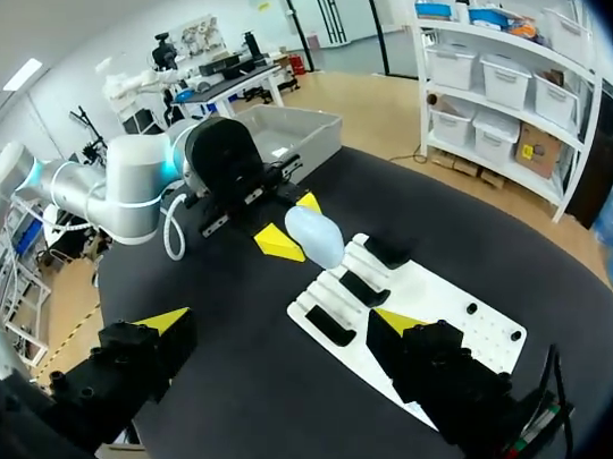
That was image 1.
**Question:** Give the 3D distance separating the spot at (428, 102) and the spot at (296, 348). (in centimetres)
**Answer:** 156.8 centimeters

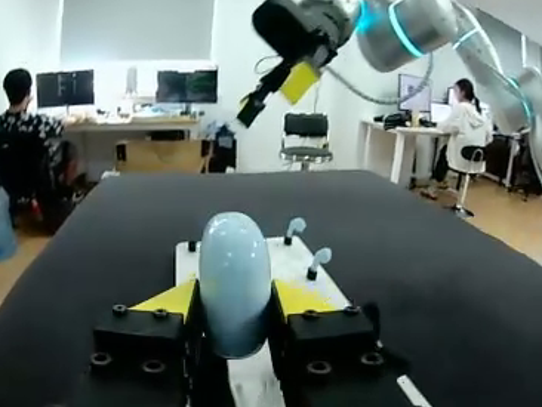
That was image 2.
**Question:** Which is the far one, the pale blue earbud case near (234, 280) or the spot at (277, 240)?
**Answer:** The spot at (277, 240)

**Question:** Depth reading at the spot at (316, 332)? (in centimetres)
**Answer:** 8.0 centimeters

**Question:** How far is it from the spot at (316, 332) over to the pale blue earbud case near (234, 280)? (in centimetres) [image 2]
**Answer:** 3.3 centimeters

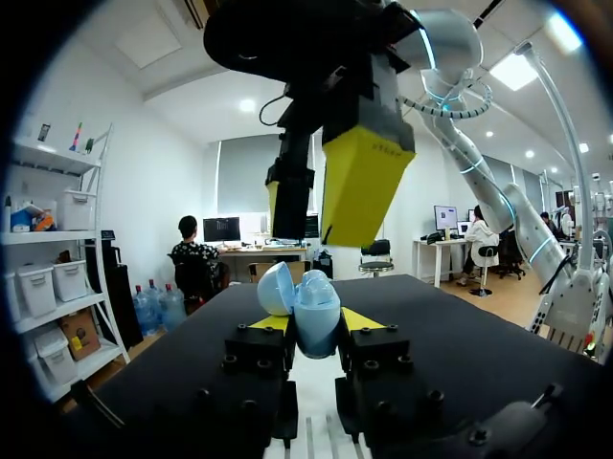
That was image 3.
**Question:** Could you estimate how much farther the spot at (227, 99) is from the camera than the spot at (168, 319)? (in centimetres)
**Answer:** 38.0 centimeters

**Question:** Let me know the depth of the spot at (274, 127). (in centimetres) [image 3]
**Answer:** 266.4 centimeters

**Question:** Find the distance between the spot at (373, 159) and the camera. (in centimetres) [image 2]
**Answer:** 298.0 centimeters

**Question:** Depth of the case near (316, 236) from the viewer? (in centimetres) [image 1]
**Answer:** 17.0 centimeters

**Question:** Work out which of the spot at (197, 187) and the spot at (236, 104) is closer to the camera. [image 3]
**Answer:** The spot at (236, 104)

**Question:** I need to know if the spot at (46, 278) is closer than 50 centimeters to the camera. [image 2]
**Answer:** Yes

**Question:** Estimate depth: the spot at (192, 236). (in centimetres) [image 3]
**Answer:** 174.2 centimeters

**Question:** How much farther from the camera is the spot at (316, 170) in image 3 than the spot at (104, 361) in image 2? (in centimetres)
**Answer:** 286.1 centimeters

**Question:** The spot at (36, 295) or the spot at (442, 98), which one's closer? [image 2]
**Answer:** The spot at (36, 295)

